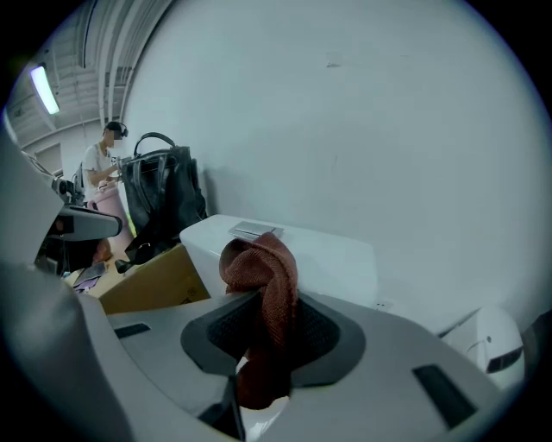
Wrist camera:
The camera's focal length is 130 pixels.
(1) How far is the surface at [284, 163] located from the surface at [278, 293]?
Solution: around 28.5 centimeters
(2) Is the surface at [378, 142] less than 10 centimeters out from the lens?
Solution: no
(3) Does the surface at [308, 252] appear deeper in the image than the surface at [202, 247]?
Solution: no
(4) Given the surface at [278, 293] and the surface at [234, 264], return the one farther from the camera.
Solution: the surface at [234, 264]
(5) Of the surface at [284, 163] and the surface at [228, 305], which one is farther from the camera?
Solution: the surface at [284, 163]
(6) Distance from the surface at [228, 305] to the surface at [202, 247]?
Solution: around 15.8 centimeters
